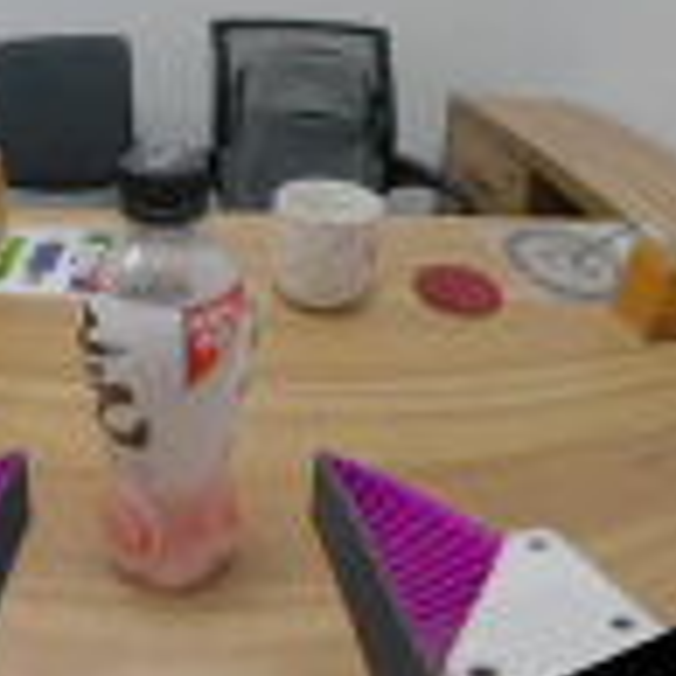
I need the depth offset of pixel column 393, row 226 relative to pixel column 282, row 414, please.
Answer: About 0.279 meters
depth of pixel column 184, row 114 relative to pixel column 498, row 191, how much more
Answer: About 0.398 meters
Estimate the camera's range to pixel column 135, row 52.
Answer: About 1.478 meters
the depth at pixel column 135, row 602?
Answer: About 0.271 meters
How far off is pixel column 407, row 421 from whoever took this picture?
Answer: About 0.418 meters
